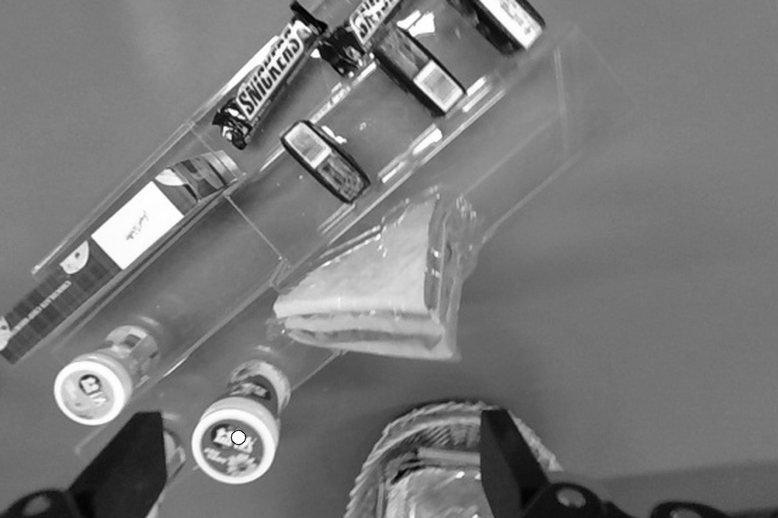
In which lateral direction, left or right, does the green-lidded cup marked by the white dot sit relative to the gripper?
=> left
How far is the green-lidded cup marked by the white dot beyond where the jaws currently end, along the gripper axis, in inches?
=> 7.4
